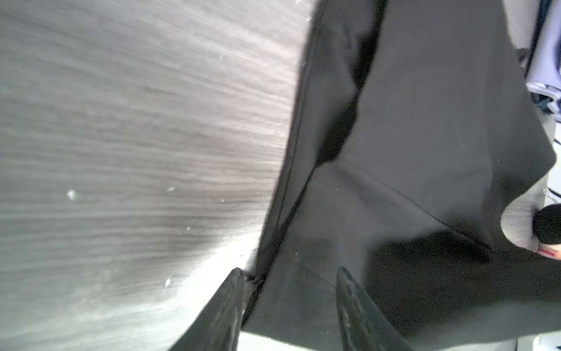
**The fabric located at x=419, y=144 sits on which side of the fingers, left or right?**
I'm going with right.

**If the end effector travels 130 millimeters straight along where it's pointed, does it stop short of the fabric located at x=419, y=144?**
No.

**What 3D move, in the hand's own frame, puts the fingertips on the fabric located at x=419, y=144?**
The gripper should go 108 millimeters right, 33 millimeters up and 85 millimeters forward.

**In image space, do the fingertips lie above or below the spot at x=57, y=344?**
The fingertips appear above the spot at x=57, y=344 in the picture.

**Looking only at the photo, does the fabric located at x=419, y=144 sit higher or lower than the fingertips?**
In the photo, the fabric located at x=419, y=144 appears higher than the fingertips.

